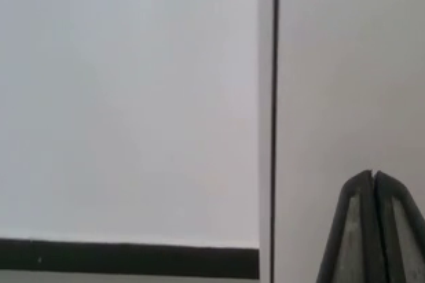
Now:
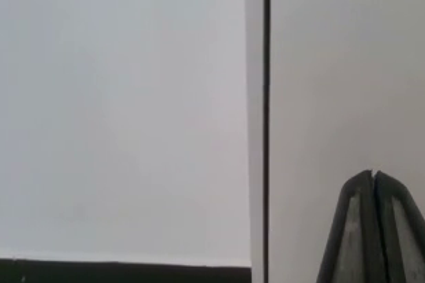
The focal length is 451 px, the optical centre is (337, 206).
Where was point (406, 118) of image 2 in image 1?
[398, 87]
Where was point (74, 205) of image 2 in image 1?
[89, 187]
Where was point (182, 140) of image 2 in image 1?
[191, 125]
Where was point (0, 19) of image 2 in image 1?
[24, 10]
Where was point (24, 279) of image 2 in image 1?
[39, 260]
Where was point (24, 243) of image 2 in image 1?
[40, 225]
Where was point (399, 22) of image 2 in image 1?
[391, 1]
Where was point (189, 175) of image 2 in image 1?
[197, 158]
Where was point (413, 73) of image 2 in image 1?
[403, 46]
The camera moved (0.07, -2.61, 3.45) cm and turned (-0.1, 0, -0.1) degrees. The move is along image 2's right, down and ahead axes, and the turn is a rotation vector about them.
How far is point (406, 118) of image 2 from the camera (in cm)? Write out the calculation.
In image 1: (398, 87)
Lens distortion: small
Corrected for the turn = (398, 87) rotated by (0.1, 0, 0.1) degrees = (398, 86)
Parallax in y = 86 - 118 = -32 px
Pixels from centre = 86 - 206 = -120 px
Depth = (focal length * move down - pixels from centre * move ahead) / parallax = (451 * (-2.61) - (-120) * 3.45) / (-32) = (-1177.11 - (-414)) / (-32) = -763.11 / (-32) = 23.8 cm
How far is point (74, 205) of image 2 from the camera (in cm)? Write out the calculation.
In image 1: (89, 187)
Lens distortion: small
Corrected for the turn = (89, 187) rotated by (0.1, 0, 0.1) degrees = (89, 186)
Parallax in y = 186 - 205 = -19 px
Pixels from centre = 186 - 206 = -20 px
Depth = (focal length * move down - pixels from centre * move ahead) / parallax = (451 * (-2.61) - (-20) * 3.45) / (-19) = (-1177.11 - (-69)) / (-19) = -1108.11 / (-19) = 58.3 cm
